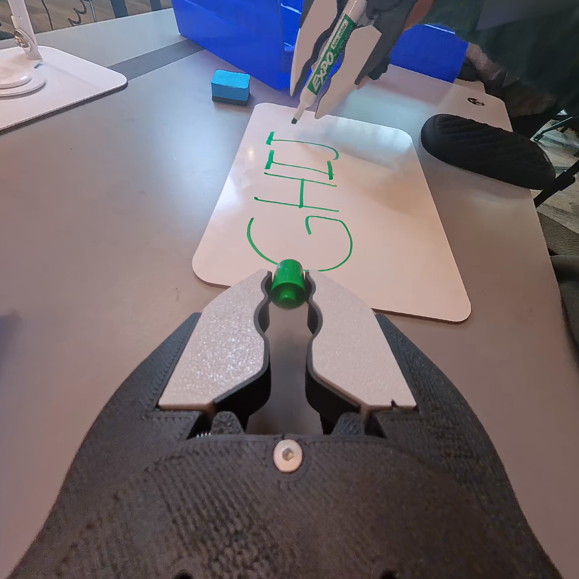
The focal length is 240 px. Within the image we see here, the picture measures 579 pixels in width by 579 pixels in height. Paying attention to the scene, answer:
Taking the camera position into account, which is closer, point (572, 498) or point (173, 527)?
point (173, 527)

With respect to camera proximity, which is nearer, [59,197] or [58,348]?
[58,348]

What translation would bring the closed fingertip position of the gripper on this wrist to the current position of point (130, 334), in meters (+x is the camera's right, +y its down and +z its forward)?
(-0.101, 0.037, 0.010)

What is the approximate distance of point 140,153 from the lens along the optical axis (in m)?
0.253

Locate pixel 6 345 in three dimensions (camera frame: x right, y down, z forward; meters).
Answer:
(-0.164, 0.032, 0.141)

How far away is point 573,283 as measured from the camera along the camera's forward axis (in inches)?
9.07

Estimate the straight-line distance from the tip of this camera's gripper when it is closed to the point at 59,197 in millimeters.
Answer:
215

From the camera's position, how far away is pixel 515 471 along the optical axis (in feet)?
0.469

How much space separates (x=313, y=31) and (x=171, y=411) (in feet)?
1.156

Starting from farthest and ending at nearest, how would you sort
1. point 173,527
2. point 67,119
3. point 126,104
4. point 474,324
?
point 126,104 → point 67,119 → point 474,324 → point 173,527

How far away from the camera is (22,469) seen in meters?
0.114

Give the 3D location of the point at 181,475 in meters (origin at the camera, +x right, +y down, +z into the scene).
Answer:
(-0.021, 0.036, 0.047)

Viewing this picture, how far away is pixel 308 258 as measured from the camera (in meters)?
0.208

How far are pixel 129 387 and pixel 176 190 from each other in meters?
0.213

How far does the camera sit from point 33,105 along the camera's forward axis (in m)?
0.263

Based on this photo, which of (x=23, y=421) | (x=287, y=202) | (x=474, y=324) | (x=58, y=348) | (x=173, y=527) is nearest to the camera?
(x=173, y=527)

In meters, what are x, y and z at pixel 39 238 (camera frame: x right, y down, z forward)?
(-0.187, -0.038, 0.182)

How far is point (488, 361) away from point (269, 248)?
18.9 cm

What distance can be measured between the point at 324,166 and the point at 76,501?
315 mm

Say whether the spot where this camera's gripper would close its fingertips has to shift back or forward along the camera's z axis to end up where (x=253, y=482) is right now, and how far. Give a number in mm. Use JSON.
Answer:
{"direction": "back", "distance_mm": 98}

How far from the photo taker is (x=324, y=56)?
0.826ft

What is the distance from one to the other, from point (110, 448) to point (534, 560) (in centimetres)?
8.3

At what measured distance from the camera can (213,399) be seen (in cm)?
6.4

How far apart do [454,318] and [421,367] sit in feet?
0.497

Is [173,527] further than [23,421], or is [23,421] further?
[23,421]

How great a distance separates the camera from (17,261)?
0.169 m

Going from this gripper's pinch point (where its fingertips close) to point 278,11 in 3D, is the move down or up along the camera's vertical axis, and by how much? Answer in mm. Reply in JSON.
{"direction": "up", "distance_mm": 346}
